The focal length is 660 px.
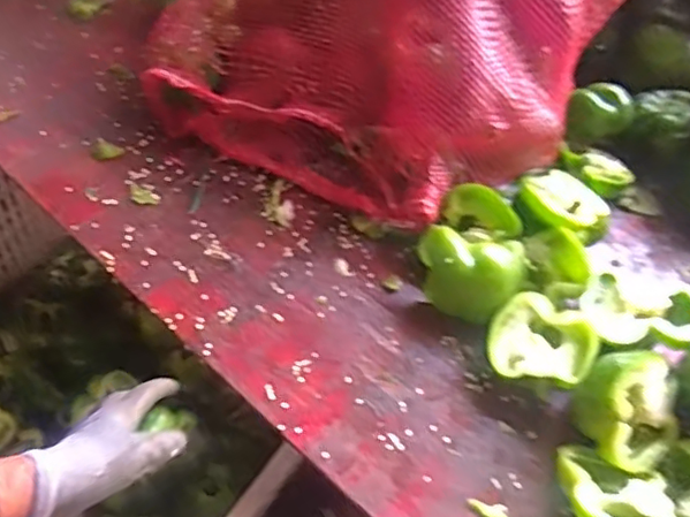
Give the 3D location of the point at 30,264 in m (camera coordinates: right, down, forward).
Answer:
(-0.485, 0.009, 0.966)

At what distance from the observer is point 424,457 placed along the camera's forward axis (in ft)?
1.773

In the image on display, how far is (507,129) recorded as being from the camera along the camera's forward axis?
610 millimetres

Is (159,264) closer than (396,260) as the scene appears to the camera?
Yes

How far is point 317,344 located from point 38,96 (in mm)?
402

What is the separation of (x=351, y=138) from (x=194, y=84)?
0.175 meters

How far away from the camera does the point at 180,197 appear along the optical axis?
0.633 metres

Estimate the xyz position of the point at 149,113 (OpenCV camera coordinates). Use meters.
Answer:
(-0.210, -0.155, 0.682)

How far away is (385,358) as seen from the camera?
581mm

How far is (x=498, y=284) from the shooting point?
59.1 cm

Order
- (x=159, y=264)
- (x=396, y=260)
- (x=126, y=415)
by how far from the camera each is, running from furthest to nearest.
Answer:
(x=396, y=260) → (x=159, y=264) → (x=126, y=415)

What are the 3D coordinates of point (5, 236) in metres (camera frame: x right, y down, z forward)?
(-0.476, -0.031, 0.872)

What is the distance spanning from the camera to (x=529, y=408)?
584 mm

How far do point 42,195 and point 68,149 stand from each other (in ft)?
0.198

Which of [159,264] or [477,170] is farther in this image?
[477,170]

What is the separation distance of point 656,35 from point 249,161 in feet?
1.583

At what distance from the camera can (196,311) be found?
0.564 metres

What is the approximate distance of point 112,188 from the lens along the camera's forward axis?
620mm

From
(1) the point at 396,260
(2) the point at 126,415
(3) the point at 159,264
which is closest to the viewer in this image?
(2) the point at 126,415

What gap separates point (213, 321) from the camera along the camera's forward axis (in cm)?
56.3

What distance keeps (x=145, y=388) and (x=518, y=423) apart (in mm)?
307

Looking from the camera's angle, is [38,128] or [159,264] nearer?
[159,264]

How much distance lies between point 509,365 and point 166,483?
1.238 ft
